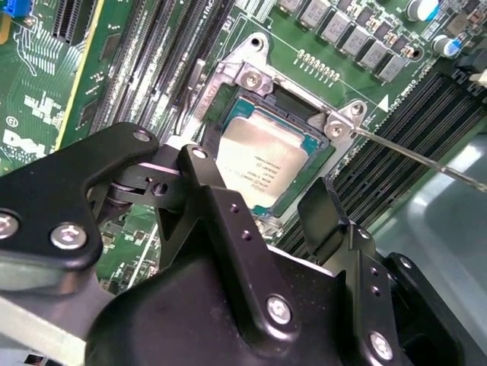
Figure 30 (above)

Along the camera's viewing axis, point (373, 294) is eighty-two millimetres out.
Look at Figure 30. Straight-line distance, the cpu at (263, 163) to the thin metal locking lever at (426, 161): seventy millimetres.
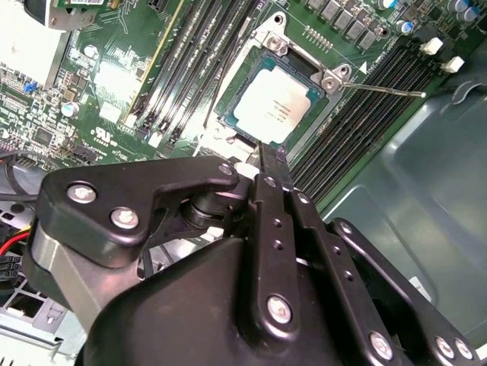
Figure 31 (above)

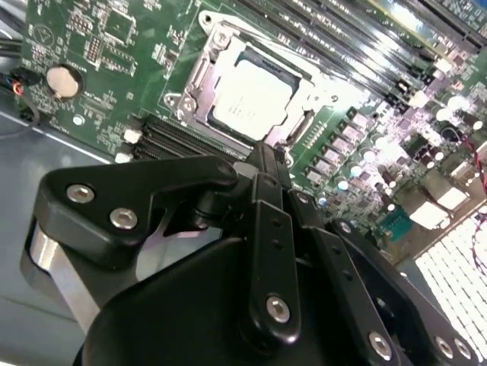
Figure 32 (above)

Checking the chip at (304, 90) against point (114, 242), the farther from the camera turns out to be the chip at (304, 90).
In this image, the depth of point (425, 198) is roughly two hundred eleven millimetres.
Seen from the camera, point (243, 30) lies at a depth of one hundred seventy-six millimetres.
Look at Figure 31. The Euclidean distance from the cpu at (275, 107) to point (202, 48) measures sixty-one millimetres.
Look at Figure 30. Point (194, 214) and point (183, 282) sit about twenty-seven millimetres from each other.
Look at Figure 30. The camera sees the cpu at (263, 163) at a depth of one hundred forty-nine millimetres.
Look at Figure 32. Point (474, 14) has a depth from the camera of one hundred sixty-nine millimetres.
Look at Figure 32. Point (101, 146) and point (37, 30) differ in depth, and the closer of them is point (37, 30).
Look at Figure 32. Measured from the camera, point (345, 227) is one hundred nineteen millimetres away.
